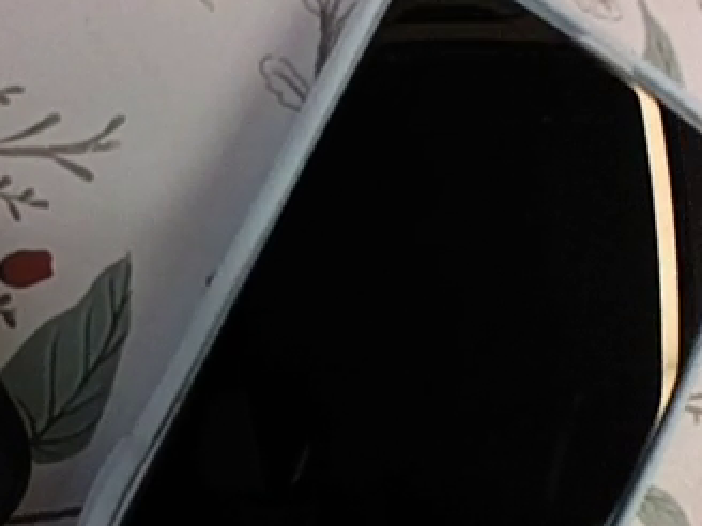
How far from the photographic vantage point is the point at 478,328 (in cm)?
10.1

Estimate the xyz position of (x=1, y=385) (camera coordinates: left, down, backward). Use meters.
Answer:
(0.050, 0.018, -0.095)

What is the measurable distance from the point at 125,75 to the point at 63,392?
0.05m

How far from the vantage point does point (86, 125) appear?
10.2 centimetres

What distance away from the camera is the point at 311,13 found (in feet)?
0.36

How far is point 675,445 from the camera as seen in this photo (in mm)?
122

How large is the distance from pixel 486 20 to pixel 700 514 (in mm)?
97

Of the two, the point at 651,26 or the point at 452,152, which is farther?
the point at 651,26

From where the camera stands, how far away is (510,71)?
10.3 cm

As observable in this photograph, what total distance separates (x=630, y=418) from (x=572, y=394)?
0.039 feet

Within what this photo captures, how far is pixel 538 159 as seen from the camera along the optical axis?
10.4 cm

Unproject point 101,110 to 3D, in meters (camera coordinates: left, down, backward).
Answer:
(0.037, -0.023, -0.102)

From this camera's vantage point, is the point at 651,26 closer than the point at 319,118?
No

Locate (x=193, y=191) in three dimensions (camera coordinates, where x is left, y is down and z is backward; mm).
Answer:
(23, -11, -105)

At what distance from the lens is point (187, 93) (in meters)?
0.10

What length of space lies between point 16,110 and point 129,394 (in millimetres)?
46

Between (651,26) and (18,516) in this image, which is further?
(651,26)

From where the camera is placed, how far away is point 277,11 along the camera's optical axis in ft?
0.36

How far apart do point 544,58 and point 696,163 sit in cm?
3.2

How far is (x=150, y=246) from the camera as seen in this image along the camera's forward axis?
104mm

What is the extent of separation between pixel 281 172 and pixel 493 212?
3.0 centimetres
